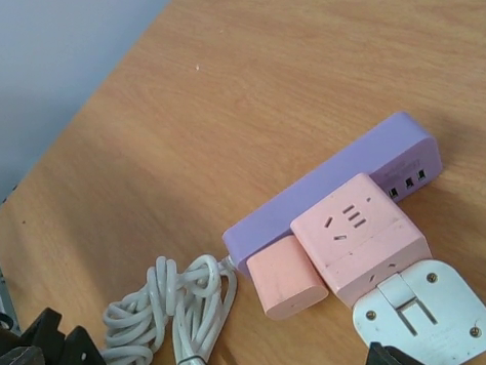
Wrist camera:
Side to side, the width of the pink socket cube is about 2.3 in.
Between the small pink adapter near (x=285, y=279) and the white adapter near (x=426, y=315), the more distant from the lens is the small pink adapter.
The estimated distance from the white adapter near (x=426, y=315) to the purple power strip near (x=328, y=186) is 3.9 in.
